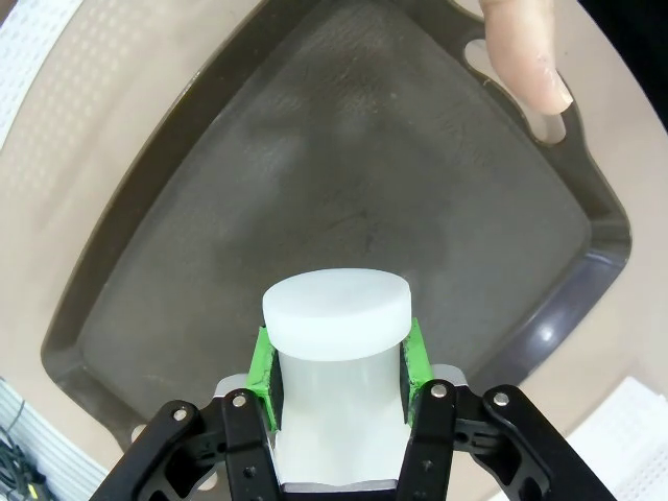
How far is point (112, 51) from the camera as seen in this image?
194 millimetres

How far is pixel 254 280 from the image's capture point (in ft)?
0.780

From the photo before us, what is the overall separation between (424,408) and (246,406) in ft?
0.160

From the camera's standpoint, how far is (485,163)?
0.216 metres

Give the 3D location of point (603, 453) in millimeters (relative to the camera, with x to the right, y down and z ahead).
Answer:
(300, 215, 304)

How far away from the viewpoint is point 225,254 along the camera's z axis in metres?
0.233

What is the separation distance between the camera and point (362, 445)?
0.124 m

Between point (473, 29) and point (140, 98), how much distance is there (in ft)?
0.675

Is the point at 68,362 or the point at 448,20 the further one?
the point at 68,362

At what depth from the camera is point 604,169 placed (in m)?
0.220

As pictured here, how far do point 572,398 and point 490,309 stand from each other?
0.143 metres

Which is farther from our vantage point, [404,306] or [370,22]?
[370,22]

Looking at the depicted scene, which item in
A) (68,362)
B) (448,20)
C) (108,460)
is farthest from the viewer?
(108,460)

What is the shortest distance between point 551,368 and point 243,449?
10.84 inches

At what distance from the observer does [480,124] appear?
0.688 ft

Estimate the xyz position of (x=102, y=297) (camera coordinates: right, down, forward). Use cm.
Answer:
(-16.9, 2.7, 23.9)

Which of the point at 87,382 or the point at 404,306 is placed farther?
the point at 87,382

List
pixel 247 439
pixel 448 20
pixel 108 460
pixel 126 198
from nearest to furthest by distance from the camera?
pixel 247 439
pixel 448 20
pixel 126 198
pixel 108 460

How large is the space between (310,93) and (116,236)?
0.151 m

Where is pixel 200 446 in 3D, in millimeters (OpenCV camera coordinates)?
(-38, 53, 94)

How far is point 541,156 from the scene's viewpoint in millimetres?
214

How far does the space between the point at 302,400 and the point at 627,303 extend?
0.290 meters

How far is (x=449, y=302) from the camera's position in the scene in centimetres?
24.3
